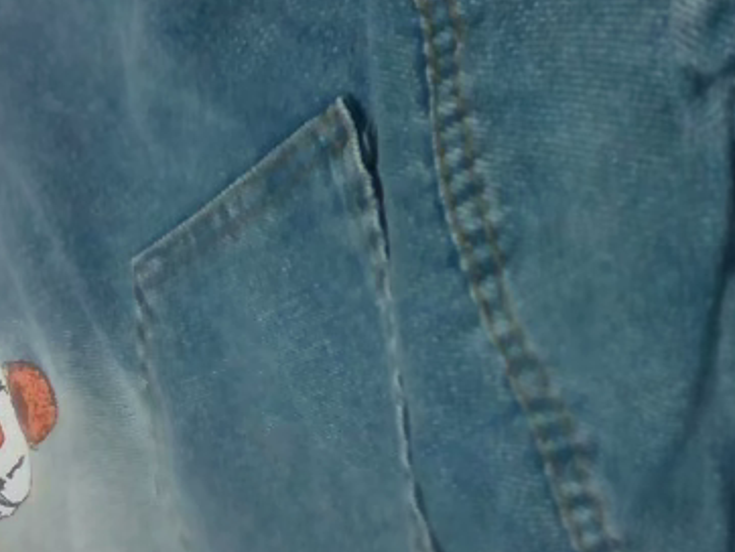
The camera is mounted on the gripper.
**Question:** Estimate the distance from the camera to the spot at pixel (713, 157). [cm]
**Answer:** 15.2

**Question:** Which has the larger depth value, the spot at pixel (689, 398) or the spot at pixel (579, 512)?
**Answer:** spot at pixel (579, 512)

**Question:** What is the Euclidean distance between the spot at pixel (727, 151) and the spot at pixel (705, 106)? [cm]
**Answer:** 0.7

